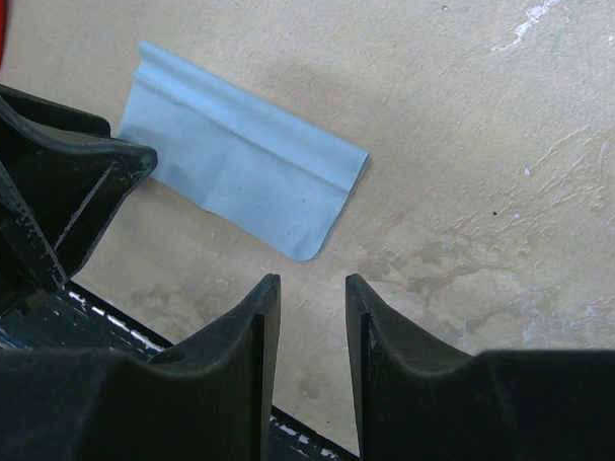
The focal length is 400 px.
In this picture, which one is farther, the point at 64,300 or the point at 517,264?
the point at 64,300

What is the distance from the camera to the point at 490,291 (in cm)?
18.7

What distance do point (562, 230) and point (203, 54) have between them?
0.643ft

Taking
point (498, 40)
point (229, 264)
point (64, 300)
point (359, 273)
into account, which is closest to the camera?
point (498, 40)

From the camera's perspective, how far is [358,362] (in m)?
0.104

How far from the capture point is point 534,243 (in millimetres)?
178

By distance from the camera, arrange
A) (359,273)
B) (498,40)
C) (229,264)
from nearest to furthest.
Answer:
(498,40) → (359,273) → (229,264)

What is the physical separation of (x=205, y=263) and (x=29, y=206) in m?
0.097

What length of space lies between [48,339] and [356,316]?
259 millimetres

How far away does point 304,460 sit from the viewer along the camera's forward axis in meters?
0.229

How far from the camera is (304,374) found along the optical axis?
0.224 metres

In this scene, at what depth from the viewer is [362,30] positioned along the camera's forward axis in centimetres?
18.6

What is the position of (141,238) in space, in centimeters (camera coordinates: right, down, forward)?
(-10.0, 0.5, 24.2)

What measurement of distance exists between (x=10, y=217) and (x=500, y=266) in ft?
0.644

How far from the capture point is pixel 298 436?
0.752ft

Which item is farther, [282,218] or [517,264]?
[282,218]

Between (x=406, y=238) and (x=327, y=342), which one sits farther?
(x=327, y=342)

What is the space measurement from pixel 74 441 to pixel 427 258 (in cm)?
18.1

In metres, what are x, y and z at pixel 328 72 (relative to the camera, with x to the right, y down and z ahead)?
(0.010, -0.076, 0.193)

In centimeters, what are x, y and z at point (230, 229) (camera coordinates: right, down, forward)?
(-4.3, 0.0, 22.3)

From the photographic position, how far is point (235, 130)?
0.211 metres

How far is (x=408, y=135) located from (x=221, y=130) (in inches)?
3.84

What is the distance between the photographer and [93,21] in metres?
0.227
